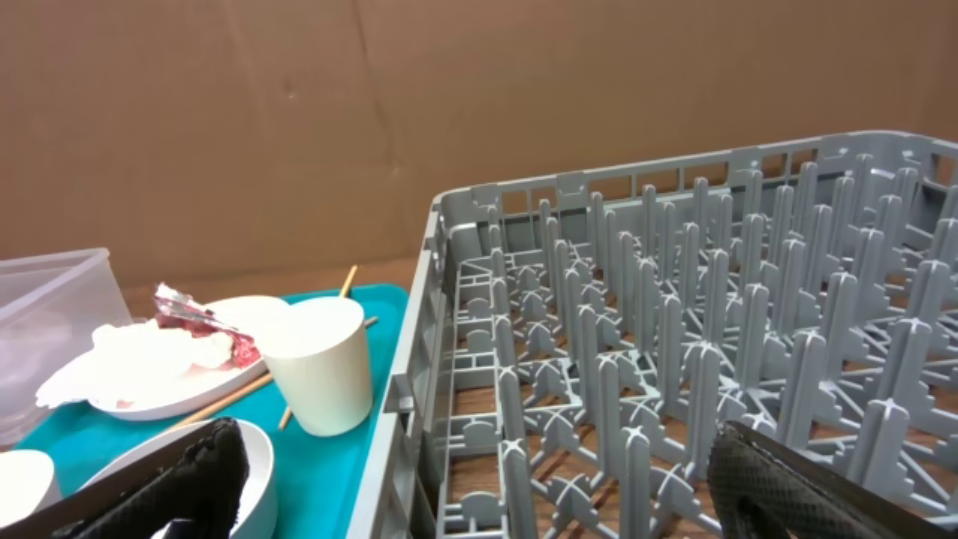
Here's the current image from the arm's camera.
1. Exercise: find the lateral displacement from the fingertips to the white cup @ (325, 373). (Unit: metres) Digits only. Count right as positive.
-0.102
2. How far into the scene is the white cup @ (325, 373), counting from the camera (metres)? Digits only.
0.326
